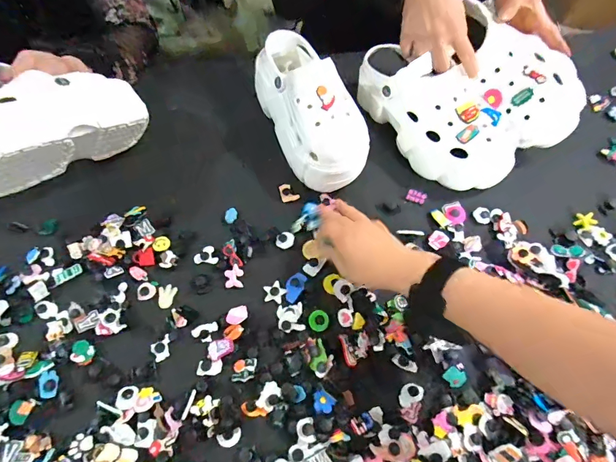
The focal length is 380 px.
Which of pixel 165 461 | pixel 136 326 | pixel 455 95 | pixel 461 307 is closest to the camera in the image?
pixel 461 307

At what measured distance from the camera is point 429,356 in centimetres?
42.5

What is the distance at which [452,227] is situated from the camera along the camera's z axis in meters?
0.504

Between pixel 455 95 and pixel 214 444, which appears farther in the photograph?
pixel 455 95

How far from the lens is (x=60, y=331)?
443 millimetres

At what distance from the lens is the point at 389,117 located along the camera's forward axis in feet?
1.823

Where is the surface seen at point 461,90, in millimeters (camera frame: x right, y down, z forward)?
(204, -188, 512)

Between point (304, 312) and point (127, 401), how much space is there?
8.24 inches

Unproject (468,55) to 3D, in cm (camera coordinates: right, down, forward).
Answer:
(21.0, -23.0, 50.2)

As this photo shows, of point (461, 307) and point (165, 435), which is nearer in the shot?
point (461, 307)

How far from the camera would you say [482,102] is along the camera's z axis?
51.1 cm

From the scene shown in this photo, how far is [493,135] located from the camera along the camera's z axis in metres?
0.487

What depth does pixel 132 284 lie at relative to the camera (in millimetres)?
473

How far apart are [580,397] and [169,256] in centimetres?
43.6

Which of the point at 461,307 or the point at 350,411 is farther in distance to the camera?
the point at 350,411

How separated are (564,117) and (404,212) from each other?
9.55 inches

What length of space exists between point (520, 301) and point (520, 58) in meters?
0.374

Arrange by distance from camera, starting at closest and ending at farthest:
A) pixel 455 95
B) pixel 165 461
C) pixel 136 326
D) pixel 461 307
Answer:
1. pixel 461 307
2. pixel 165 461
3. pixel 136 326
4. pixel 455 95

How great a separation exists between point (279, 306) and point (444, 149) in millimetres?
296

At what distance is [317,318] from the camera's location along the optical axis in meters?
0.446

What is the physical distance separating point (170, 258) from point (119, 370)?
0.454 ft

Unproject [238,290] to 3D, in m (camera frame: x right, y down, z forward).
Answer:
(-0.085, 0.073, 0.468)

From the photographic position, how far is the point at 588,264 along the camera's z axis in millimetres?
480
